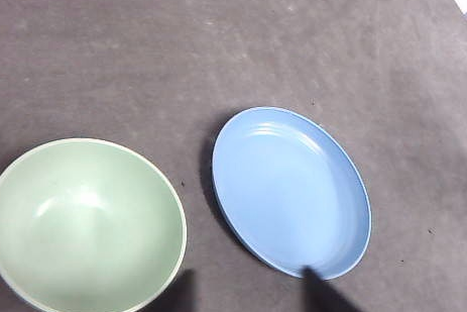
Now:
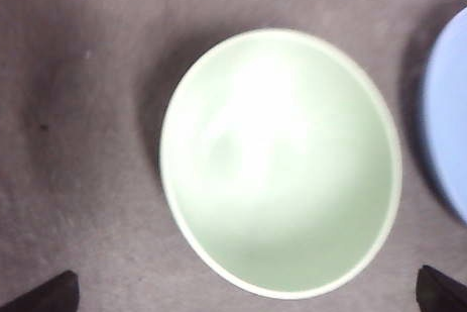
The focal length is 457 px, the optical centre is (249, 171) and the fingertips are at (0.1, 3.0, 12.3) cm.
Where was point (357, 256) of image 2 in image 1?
[160, 284]
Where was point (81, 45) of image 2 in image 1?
out of view
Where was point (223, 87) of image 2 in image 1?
[42, 184]
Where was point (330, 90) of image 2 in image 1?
[131, 177]
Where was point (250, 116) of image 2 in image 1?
[72, 206]
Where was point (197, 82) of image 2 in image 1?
[15, 179]
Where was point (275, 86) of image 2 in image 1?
[88, 180]
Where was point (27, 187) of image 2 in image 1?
out of view
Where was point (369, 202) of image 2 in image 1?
[170, 249]
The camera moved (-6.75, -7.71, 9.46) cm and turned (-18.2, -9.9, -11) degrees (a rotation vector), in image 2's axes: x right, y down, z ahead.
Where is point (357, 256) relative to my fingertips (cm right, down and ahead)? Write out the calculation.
Match in image 1: (160, 284)
Lens distortion: small
Without the rotation = (160, 284) rotated by (18.2, 9.9, 11) degrees = (236, 126)
Shift in y = 126 − 256 = -130 px
Pixels from centre = 126 − 171 = -45 px
Depth = (focal length × move down − pixels from centre × move ahead) ÷ shift = (457 × (-7.71) − (-45) × 9.46) ÷ (-130) = (-3523.47 − (-425.7)) ÷ (-130) = -3097.77 ÷ (-130) = 23.8 cm
Right of the camera = (x − centre x) × depth ÷ focal length = (357 − 249) × 23.8 ÷ 457 = 5.6 cm
Down from the camera = (y − centre y) × depth ÷ focal length = (256 − 171) × 23.8 ÷ 457 = 4.4 cm
Offset = (right, down, depth) − fingertips = (5.6, 4.4, 23.8) − (0.1, 3.0, 12.3) = (5.5, 1.4, 11.5) cm
Is that point where the fingertips would close? no
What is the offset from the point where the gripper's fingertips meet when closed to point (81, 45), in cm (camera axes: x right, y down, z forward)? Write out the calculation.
Match in image 1: out of view, so can't triangulate
Depth by eye ≈ 25.2 cm
Right of the camera = (x − centre x) × depth ÷ focal length = (81 − 249) × 25.2 ÷ 457 = -9.3 cm
Down from the camera = (y − centre y) × depth ÷ focal length = (45 − 171) × 25.2 ÷ 457 = -6.9 cm
Offset = (right, down, depth) − fingertips = (-9.3, -6.9, 25.2) − (0.1, 3.0, 12.3) = (-9.4, -9.9, 12.9) cm
Is that point where the fingertips would close? no
